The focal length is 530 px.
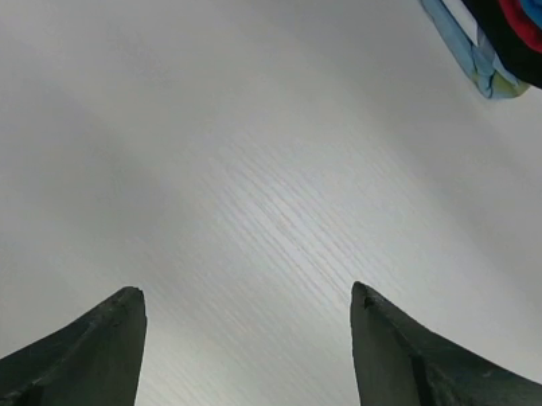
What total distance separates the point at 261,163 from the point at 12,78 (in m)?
0.138

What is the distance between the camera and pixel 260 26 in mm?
311

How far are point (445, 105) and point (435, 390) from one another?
30.5 cm

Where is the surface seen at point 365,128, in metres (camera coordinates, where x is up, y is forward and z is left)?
(0.046, 0.332, -0.058)

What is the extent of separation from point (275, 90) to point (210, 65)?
0.133ft

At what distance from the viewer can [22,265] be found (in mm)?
254

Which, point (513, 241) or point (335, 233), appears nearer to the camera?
point (335, 233)

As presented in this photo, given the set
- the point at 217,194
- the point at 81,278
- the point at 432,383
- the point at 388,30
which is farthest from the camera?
the point at 388,30

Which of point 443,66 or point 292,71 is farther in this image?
point 443,66

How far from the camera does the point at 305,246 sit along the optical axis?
0.312 m

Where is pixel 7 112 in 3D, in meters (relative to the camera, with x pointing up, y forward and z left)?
(0.045, 0.257, 0.132)

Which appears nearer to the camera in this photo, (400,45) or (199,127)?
(199,127)

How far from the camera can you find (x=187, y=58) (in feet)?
0.962

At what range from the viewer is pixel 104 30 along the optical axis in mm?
277

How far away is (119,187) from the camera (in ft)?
0.899

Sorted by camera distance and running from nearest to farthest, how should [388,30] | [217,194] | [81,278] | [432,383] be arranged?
[432,383], [81,278], [217,194], [388,30]

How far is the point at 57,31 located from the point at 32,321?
0.488 feet

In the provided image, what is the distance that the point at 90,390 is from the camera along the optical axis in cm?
9.5

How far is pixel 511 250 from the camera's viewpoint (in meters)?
0.369

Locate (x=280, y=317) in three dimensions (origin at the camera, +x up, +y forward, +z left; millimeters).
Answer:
(-67, 303, -5)

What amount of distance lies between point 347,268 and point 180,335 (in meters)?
0.108

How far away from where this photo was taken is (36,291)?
0.255m

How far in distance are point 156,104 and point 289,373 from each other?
17.0 centimetres
